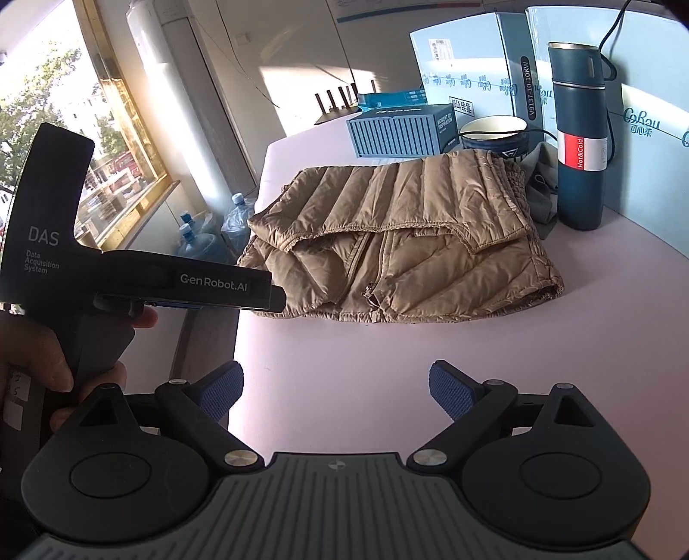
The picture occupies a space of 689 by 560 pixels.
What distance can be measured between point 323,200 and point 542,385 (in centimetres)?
34.3

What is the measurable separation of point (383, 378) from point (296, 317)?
12.7 centimetres

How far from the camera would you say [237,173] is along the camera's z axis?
69.34 inches

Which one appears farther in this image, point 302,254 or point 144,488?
point 302,254

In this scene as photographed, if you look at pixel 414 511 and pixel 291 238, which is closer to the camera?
pixel 414 511

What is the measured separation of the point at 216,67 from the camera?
1.687m

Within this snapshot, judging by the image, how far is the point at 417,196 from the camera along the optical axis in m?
0.369

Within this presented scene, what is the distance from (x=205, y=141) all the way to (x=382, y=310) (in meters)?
1.659

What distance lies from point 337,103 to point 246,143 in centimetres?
69.1

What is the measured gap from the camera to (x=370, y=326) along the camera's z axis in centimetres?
31.0

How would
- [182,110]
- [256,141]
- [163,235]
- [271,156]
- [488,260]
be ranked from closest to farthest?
1. [488,260]
2. [271,156]
3. [182,110]
4. [163,235]
5. [256,141]

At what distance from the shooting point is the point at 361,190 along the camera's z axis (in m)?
0.426

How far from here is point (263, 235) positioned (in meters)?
0.409

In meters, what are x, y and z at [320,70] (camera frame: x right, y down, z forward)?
(-0.096, -1.453, 1.825)

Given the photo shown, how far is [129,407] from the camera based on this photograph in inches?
2.61

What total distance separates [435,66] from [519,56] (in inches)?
13.89

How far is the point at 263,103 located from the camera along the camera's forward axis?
1.898m

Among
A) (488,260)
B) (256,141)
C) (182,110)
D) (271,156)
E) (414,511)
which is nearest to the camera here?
(414,511)

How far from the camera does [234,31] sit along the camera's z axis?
1560 mm

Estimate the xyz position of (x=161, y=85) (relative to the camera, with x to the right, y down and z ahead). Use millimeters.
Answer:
(-942, -1087, 1310)

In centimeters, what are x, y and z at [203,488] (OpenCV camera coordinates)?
(-2.3, 3.6, 4.6)

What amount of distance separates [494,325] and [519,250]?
0.087 metres

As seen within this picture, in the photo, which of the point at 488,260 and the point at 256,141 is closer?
the point at 488,260
